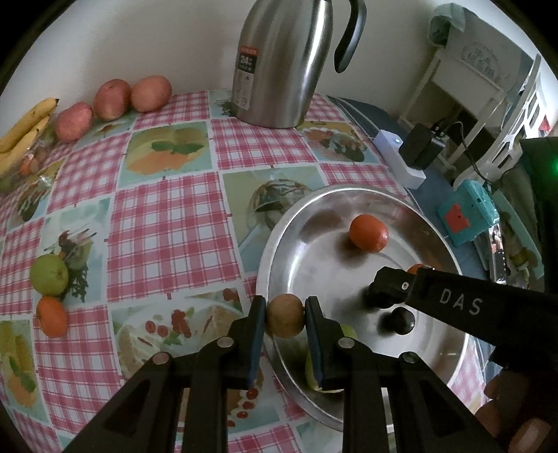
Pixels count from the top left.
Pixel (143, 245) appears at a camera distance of 0.163 meters.
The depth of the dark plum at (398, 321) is 0.164 meters.
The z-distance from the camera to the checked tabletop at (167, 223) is 0.178 meters.
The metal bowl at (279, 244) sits 0.157 meters from the camera.
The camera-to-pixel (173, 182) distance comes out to 0.200 meters.
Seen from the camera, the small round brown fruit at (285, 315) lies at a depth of 0.110 meters.
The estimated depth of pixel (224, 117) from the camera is 0.277 meters.
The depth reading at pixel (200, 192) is 0.202 meters.
